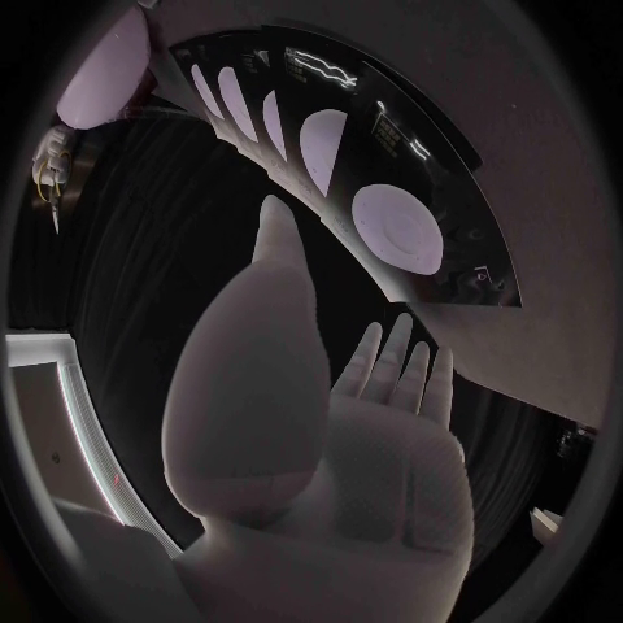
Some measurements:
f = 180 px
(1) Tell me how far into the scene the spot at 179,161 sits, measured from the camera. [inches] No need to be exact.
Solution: Maybe 23 inches.
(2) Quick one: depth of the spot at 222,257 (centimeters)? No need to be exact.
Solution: I'd estimate 58 centimeters.
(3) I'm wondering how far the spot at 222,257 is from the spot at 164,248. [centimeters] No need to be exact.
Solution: Close to 32 centimeters.
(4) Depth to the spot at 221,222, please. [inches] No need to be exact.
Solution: Close to 23 inches.
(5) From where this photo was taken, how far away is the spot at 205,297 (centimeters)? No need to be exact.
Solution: About 58 centimeters from the camera.
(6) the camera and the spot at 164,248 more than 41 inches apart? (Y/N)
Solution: N.
